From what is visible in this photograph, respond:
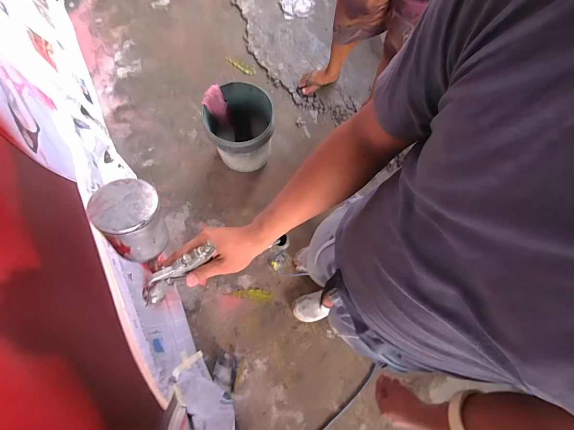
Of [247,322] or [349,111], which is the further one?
[349,111]

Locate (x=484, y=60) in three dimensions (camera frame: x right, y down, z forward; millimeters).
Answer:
(141, -111, 219)

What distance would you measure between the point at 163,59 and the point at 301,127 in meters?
0.93

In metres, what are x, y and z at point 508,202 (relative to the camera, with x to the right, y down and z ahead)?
(0.161, -0.009, 0.223)

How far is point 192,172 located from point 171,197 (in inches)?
6.75

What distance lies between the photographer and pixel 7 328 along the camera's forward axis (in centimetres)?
42.5

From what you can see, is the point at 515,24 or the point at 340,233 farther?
the point at 340,233

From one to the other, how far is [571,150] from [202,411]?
0.96m

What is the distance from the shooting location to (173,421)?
0.73m

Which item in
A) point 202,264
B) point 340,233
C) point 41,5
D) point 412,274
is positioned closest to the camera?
point 412,274

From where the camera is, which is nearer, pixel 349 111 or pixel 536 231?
pixel 536 231

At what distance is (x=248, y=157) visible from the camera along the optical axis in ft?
4.86

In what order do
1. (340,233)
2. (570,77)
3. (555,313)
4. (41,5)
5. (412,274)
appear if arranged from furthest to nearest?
(41,5) > (340,233) > (412,274) > (555,313) > (570,77)

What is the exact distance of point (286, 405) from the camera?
131.2 cm

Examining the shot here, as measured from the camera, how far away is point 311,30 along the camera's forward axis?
6.349ft

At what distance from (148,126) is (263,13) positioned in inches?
42.07

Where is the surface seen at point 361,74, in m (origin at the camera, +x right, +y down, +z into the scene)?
(0.482, -0.907, 1.975)

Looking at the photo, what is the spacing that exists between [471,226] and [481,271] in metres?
0.04

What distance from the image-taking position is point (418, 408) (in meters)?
0.55

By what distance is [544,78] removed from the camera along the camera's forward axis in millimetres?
192

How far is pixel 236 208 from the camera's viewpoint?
1.56m

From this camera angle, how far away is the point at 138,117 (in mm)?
1697

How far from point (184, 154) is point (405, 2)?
1183 millimetres
